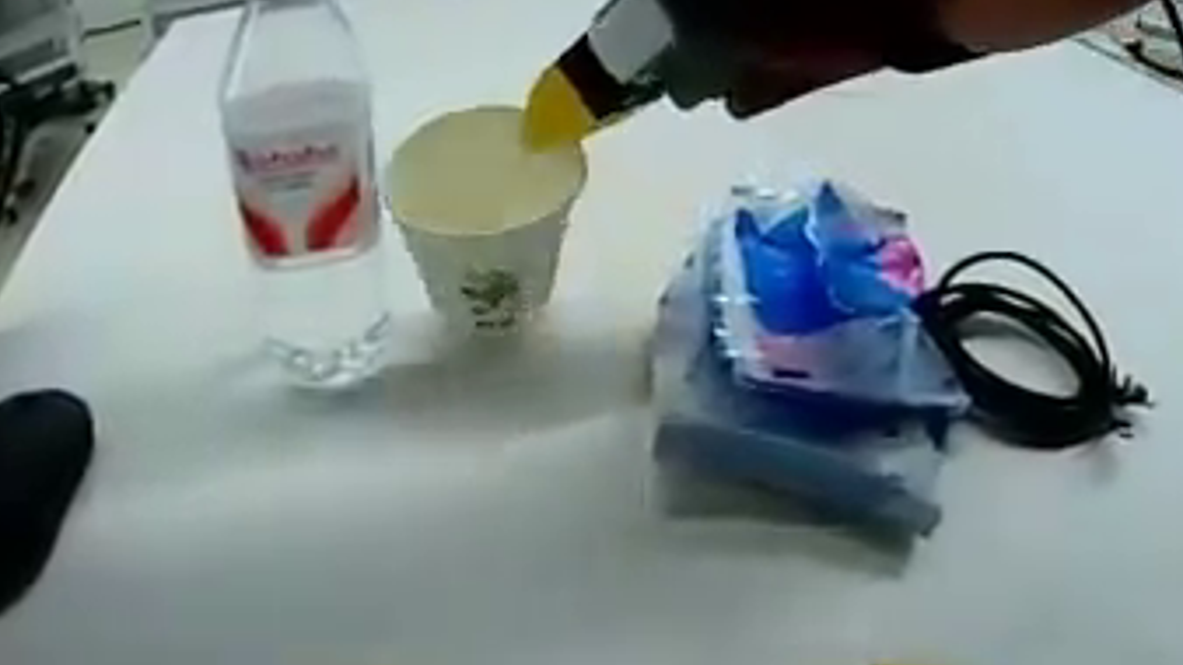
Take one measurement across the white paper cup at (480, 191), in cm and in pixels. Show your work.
Physical size ≈ 8.5 cm
Edges: (443, 311), (506, 108)
Apparent size = √((506 − 443)² + (311 − 108)²) = 213 px
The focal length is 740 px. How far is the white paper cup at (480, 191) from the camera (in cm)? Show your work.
Distance = focal length × physical size ÷ apparent size = 740 × 8.5 ÷ 213 = 29.5 cm
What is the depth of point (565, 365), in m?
0.30
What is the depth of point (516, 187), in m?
0.27
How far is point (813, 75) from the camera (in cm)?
22.3
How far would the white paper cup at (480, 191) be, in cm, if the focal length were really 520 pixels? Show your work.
Distance = focal length × physical size ÷ apparent size = 520 × 8.5 ÷ 213 = 20.8 cm
